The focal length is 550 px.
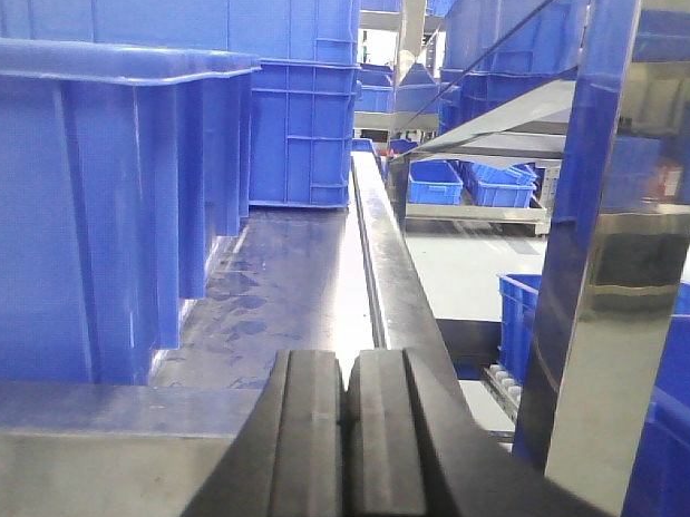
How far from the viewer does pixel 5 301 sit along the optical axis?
26.0 centimetres

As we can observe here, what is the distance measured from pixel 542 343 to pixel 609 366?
0.029m

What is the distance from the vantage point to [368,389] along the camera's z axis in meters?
0.098

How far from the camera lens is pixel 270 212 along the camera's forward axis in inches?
24.91

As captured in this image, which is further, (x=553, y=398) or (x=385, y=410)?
(x=553, y=398)

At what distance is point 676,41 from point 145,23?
528 millimetres

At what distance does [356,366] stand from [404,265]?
1.095ft

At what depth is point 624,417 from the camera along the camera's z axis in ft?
0.739

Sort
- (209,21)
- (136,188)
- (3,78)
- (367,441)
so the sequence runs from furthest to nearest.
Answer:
(209,21)
(136,188)
(3,78)
(367,441)

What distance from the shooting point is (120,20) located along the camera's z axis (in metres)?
0.580

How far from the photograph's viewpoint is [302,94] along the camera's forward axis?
60.0 cm

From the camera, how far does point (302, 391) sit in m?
0.098

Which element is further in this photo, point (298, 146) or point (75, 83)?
point (298, 146)

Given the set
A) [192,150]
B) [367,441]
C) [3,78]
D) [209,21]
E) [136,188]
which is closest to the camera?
[367,441]

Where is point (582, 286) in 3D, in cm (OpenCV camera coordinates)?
(8.9, 1.1, 21.0)

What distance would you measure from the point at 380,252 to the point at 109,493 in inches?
10.96

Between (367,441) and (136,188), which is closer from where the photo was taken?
(367,441)

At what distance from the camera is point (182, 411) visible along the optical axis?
0.246 meters

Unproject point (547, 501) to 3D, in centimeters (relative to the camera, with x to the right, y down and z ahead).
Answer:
(2.4, 2.9, 6.7)

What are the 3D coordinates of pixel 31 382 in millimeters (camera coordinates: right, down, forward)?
(-145, 58, 260)

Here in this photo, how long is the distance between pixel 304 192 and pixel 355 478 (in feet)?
1.869

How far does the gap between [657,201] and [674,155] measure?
0.018 m

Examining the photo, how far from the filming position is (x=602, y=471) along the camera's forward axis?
9.22 inches
